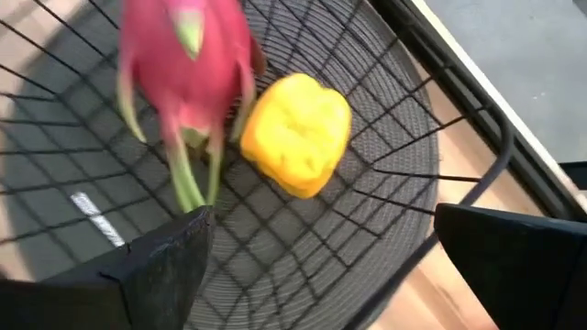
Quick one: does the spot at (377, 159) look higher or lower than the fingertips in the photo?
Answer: higher
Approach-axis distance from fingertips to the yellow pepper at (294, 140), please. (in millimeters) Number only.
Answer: 97
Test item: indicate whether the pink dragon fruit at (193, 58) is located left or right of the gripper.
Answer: left
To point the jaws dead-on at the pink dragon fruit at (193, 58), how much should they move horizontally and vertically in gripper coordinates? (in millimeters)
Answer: left: 76, up: 54
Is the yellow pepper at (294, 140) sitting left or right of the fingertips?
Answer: left
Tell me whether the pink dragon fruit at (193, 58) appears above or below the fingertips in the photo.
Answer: above
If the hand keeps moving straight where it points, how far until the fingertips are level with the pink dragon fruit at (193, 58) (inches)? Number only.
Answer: 3.8
